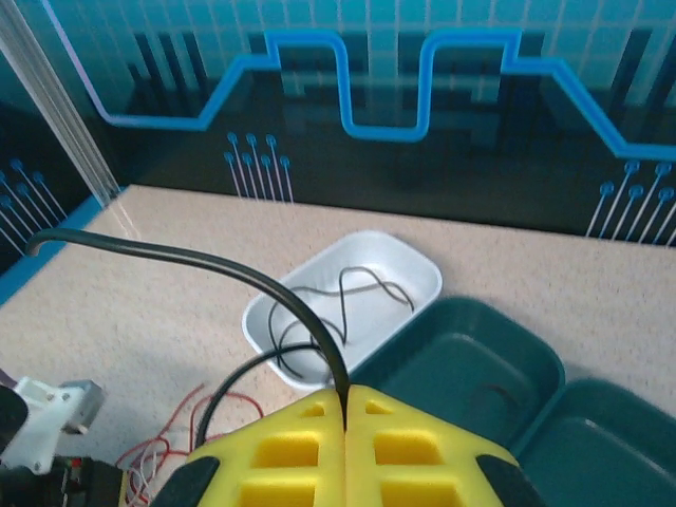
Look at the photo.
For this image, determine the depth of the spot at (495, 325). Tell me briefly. Close to 48.5 centimeters.
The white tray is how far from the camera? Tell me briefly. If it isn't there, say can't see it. Approximately 55.4 centimeters.
